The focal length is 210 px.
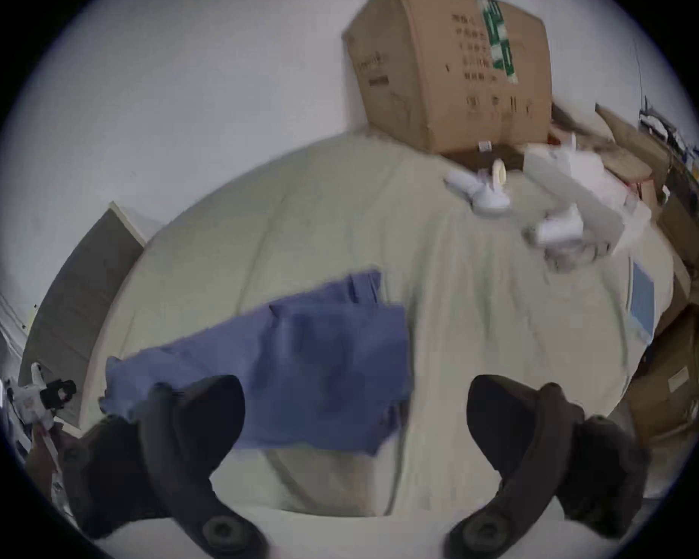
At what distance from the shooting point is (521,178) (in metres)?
0.337

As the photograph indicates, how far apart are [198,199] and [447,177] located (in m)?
1.194

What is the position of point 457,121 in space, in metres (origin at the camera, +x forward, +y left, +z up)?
(0.407, -0.276, 0.407)

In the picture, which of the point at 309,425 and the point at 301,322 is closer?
the point at 309,425

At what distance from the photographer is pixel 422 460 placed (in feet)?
0.444

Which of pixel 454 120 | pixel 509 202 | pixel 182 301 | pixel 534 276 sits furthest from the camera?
pixel 454 120

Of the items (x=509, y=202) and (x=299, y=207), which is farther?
(x=299, y=207)

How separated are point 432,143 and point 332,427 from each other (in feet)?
2.004

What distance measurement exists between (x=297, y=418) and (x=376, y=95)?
938mm

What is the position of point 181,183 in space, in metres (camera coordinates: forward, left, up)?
(0.839, 0.896, 0.512)

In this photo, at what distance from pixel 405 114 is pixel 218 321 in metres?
0.684

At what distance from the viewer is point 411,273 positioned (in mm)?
263

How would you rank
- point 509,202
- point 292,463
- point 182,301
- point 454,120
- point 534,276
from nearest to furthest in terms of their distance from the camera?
point 292,463 → point 534,276 → point 509,202 → point 182,301 → point 454,120

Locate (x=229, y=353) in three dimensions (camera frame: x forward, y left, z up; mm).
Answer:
(252, 165, -100)

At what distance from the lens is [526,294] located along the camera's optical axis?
7.75 inches

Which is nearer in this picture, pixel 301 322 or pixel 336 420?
pixel 336 420

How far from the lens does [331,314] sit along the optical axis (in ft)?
0.819

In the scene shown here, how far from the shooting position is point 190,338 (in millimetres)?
286

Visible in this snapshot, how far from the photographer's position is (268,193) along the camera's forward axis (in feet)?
1.900

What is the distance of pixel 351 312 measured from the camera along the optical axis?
0.802ft

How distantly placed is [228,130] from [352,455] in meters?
1.195

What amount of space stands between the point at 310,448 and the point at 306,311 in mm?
159

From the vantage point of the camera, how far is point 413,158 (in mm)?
487
